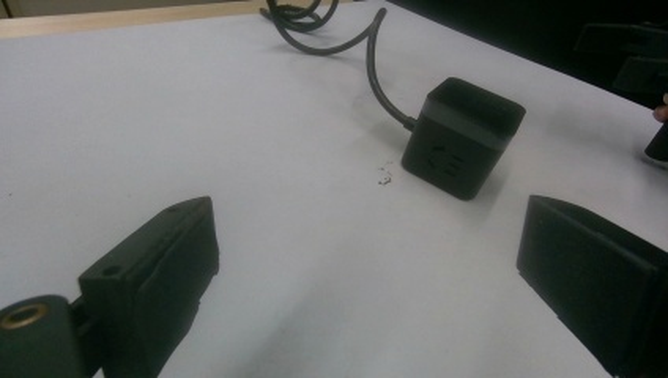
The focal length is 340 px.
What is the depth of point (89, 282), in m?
0.054
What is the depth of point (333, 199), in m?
0.217
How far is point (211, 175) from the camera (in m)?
0.211
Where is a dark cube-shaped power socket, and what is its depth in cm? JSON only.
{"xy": [470, 120], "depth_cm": 21.0}
